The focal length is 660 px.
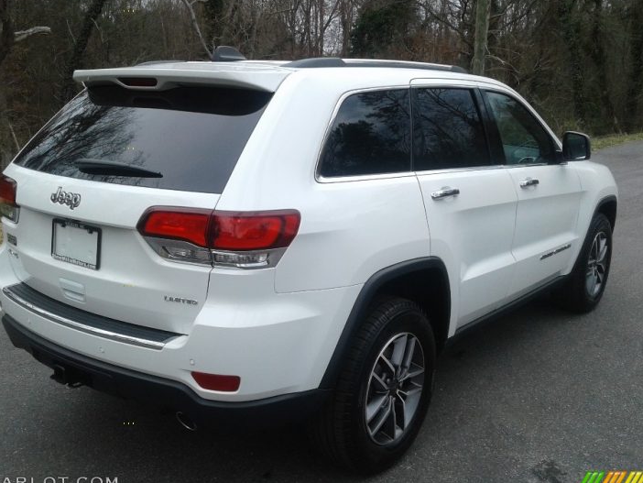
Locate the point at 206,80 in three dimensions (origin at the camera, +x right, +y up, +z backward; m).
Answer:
(-0.47, 0.66, -2.67)

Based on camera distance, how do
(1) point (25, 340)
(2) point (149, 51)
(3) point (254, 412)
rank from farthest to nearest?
(2) point (149, 51)
(1) point (25, 340)
(3) point (254, 412)

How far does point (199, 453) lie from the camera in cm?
317

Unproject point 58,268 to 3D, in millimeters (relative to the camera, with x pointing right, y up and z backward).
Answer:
(-1131, -114, -2802)

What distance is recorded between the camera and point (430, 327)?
317 cm

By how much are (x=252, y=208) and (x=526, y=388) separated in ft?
7.67

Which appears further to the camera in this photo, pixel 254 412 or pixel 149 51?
pixel 149 51

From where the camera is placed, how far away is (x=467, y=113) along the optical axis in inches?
147

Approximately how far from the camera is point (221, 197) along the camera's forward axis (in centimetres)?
241

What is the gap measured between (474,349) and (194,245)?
268 centimetres

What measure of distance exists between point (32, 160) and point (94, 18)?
69.1ft

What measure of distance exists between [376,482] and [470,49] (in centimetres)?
2349

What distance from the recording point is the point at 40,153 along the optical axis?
309cm

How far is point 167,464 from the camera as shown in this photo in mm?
3070

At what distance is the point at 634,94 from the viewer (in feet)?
108

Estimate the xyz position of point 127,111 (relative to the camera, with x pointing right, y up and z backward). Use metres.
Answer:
(-0.86, 0.58, -2.91)

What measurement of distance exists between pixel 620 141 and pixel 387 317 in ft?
57.2

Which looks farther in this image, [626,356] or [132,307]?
[626,356]

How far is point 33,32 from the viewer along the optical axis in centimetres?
1351

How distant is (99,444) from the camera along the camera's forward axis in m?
3.22

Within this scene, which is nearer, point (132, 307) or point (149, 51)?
point (132, 307)

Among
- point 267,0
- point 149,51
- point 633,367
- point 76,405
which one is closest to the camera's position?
point 76,405

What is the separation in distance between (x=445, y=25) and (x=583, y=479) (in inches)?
977
